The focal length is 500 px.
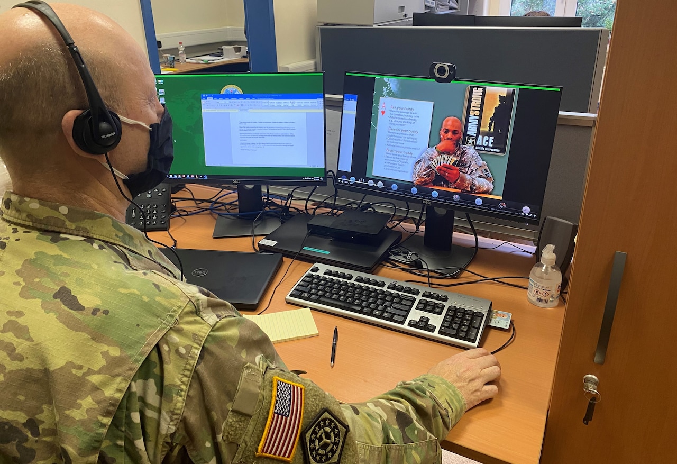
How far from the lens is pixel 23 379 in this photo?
58 centimetres

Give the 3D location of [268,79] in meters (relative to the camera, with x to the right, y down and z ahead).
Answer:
(-0.20, -0.44, 1.43)

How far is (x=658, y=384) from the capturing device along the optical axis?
80cm

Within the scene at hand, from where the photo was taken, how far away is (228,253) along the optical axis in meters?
1.38

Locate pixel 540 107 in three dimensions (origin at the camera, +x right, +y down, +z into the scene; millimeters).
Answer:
(471, -290, 1159)

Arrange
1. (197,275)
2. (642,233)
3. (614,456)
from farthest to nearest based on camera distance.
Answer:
(197,275), (614,456), (642,233)

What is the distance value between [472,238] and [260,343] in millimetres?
958

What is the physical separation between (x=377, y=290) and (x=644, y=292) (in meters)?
0.57

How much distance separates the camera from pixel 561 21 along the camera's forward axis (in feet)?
6.46

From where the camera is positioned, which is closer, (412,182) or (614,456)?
(614,456)

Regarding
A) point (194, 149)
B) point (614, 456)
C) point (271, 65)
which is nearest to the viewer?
point (614, 456)

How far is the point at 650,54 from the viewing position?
2.03 feet

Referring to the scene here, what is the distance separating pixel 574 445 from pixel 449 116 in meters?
0.78

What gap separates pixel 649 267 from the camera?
0.73 metres

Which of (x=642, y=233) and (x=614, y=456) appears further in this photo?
(x=614, y=456)

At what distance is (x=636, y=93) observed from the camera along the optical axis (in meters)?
0.64

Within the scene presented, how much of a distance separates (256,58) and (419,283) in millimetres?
1448

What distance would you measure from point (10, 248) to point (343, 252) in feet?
2.79

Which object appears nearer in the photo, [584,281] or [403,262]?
[584,281]

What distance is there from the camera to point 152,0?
14.4 feet

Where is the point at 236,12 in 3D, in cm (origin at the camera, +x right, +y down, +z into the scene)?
(-112, -239, 542)

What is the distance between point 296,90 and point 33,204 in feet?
2.90

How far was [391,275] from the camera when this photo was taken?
1308mm
